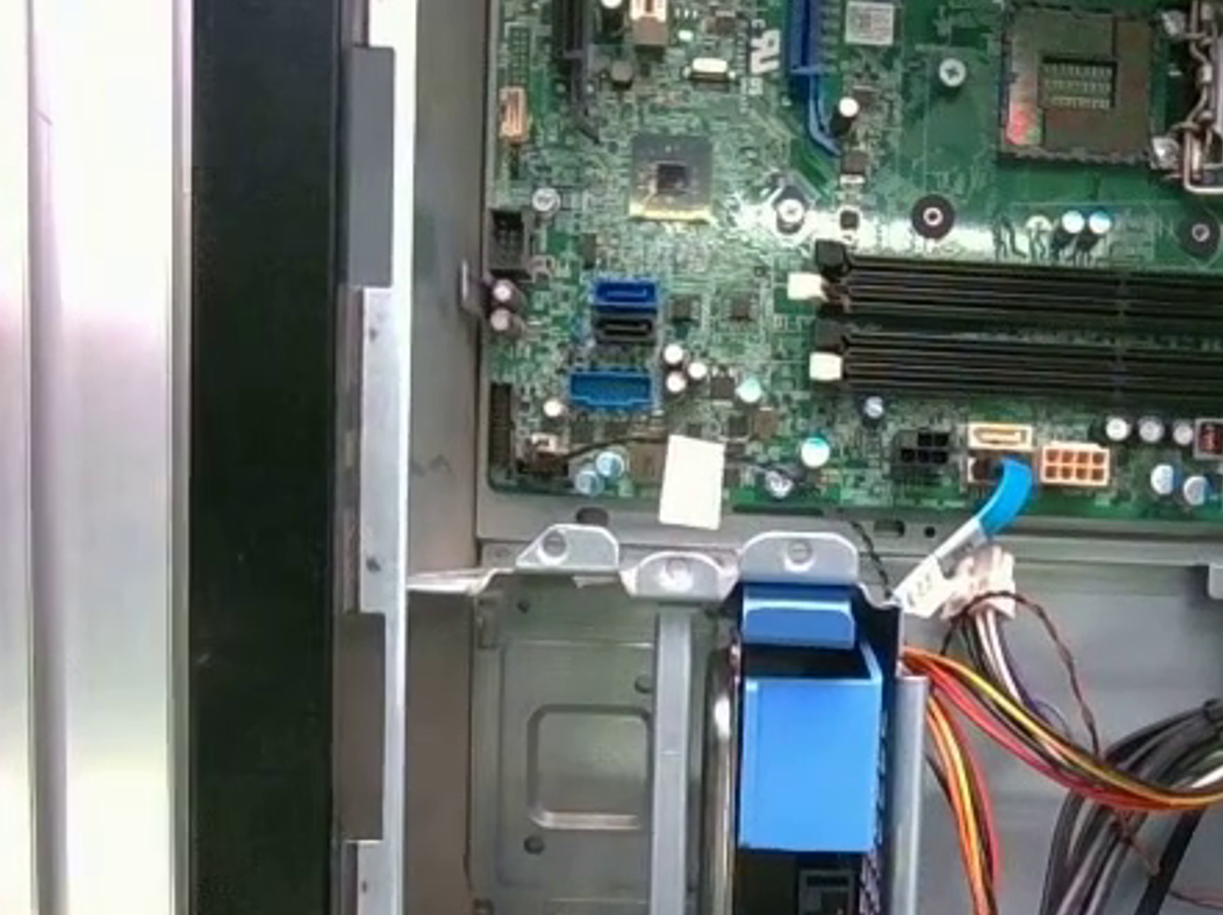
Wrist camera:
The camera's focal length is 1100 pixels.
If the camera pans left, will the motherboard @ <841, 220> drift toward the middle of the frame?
no
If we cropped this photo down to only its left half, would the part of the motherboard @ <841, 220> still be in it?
no
